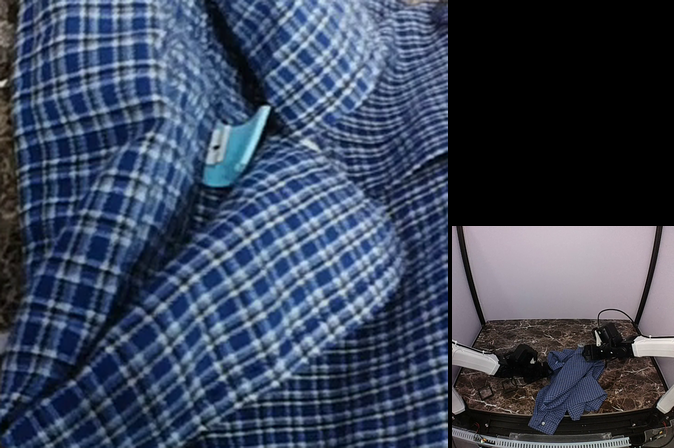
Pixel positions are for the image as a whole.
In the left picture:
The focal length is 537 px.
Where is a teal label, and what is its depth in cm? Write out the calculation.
Position in the image: (231, 147)
Opposite edges: (210, 136), (255, 152)
Size in pixels = sqrt((255 - 210)^2 + (152 - 136)^2) = 48 px
Physical size ≈ 1.2 cm
Distance = focal length * physical size / size in pixels = 537 * 1.2 / 48 = 13.4 cm
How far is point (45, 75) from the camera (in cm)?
11.0
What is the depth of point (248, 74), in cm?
14.6
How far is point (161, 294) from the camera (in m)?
0.104
